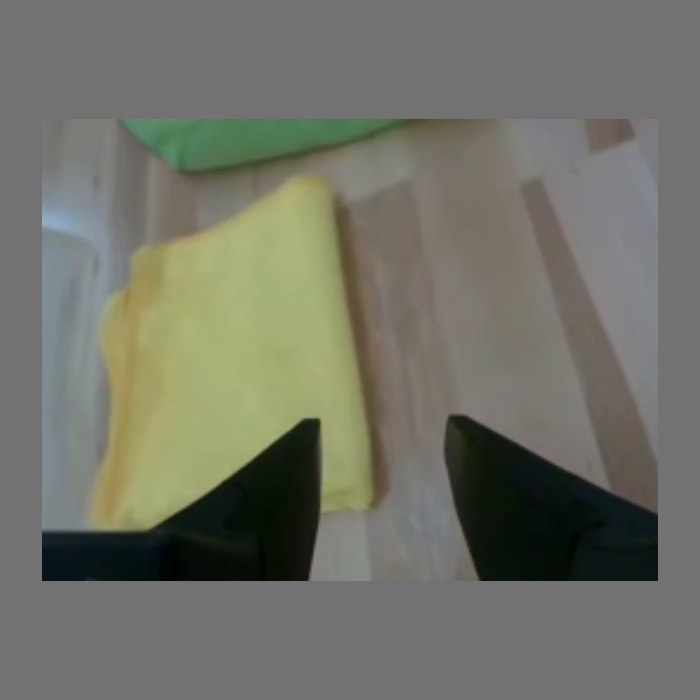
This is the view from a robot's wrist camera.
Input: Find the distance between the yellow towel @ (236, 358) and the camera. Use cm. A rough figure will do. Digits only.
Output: 24
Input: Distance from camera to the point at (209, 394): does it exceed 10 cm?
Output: yep
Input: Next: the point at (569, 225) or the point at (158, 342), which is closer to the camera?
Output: point at (569, 225)
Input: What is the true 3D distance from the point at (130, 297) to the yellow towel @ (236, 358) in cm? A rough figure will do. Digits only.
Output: 8
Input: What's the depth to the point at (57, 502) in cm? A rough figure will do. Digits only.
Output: 28
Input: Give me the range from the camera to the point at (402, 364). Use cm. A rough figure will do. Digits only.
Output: 20
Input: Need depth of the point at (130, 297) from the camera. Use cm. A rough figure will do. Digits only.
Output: 27
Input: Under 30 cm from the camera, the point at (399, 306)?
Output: yep
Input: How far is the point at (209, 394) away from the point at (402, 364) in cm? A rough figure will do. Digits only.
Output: 11
